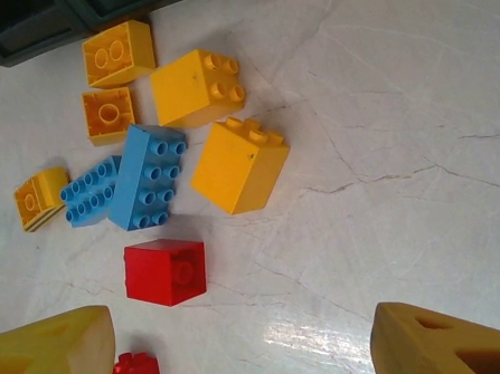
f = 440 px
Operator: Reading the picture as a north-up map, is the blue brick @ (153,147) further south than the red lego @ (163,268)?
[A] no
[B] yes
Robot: A
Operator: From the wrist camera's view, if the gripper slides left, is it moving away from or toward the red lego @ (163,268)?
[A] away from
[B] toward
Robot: B
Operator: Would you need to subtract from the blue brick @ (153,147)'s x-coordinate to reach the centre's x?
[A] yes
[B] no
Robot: B
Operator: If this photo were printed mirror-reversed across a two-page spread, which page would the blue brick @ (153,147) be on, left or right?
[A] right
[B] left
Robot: A
